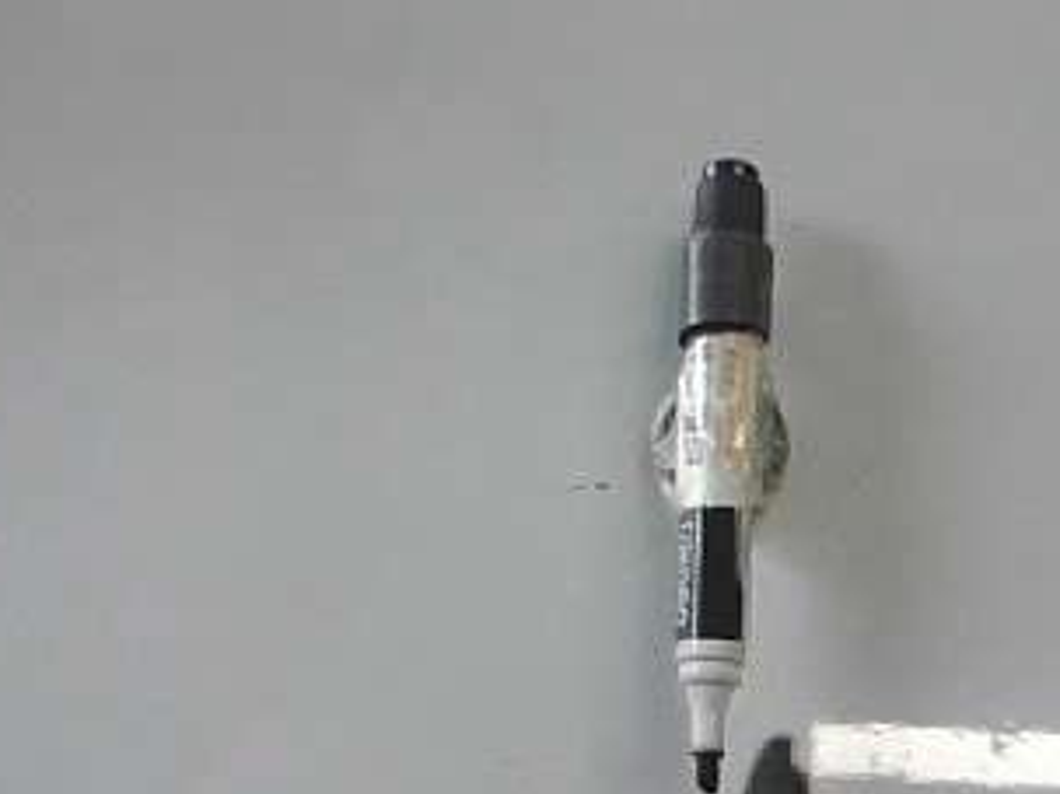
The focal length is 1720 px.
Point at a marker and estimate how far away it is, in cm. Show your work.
Location: (722, 442)
Opposite edges: (700, 178), (740, 684)
Span in the image = sqrt((740 - 700)**2 + (684 - 178)**2) = 508 px
True span ~ 10.6 cm
Depth = focal length * true span / span in the image = 1720 * 10.6 / 508 = 35.9 cm
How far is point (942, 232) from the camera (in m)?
0.40
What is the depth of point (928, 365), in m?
0.39
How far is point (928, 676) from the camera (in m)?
0.38
